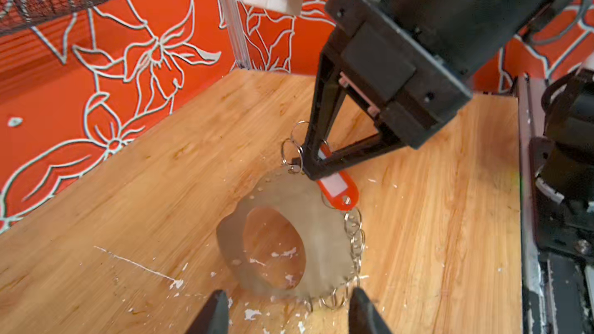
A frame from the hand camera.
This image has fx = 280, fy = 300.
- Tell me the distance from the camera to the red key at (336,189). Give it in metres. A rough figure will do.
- 0.19 meters
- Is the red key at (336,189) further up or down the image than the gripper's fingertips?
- up
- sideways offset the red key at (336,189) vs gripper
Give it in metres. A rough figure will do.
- 0.03 meters right
